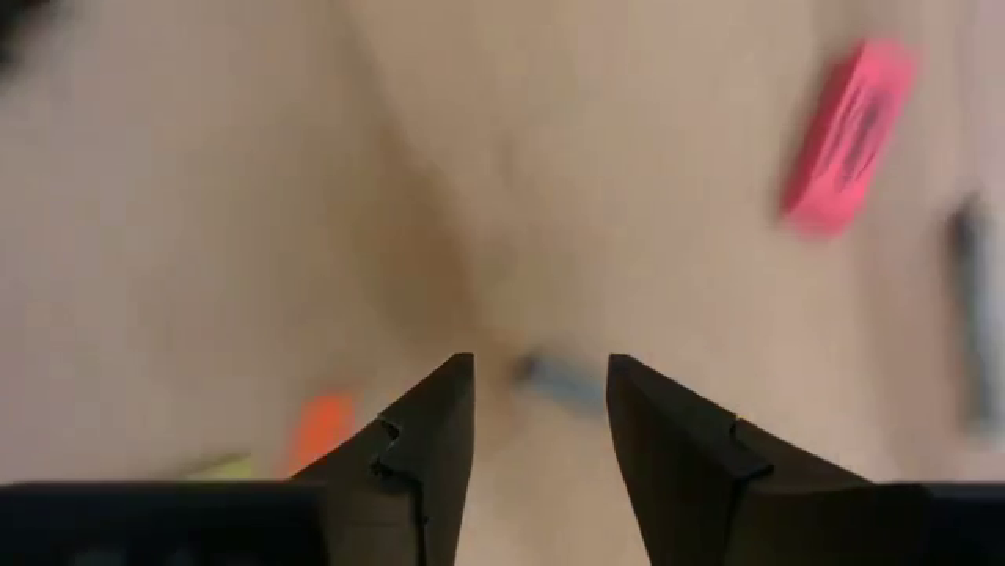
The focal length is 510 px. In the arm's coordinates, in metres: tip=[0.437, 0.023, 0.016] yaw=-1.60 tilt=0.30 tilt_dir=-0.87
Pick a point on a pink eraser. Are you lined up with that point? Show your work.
Pink eraser: pixel (867, 88)
Where the gripper would land: (522, 348)
Gap right in the image ≈ 0.091 m
Gap up in the image ≈ 0.067 m
Image right, in the arm's axes = (cos(yaw), sin(yaw)) = (cos(-1.60), sin(-1.60)) = (-0.029, -1.000)
Image up, in the arm's axes = (-sin(yaw), cos(yaw)) = (1.000, -0.029)
Move = gap right · image right + gap up · image up = 0.091 · (-0.029, -1.000) + 0.067 · (1.000, -0.029) = (0.064, -0.093) m
Target = tip + move = (0.437, 0.023) + (0.064, -0.093) = (0.501, -0.070) m
Distance to move = √(0.064² + (-0.093)²) = 0.113 m
Lined up (within 0.02 m)? 0.113 ≥ 0.02, so no
